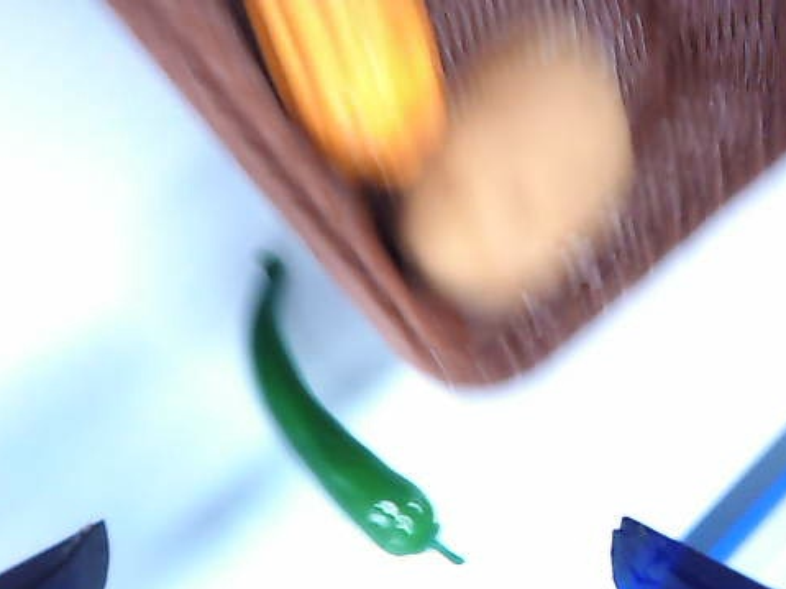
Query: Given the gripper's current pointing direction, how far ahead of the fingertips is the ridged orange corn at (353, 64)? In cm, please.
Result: 15 cm
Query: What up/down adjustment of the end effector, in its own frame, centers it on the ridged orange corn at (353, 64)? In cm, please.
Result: up by 9 cm
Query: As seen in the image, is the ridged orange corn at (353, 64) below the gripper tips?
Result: no
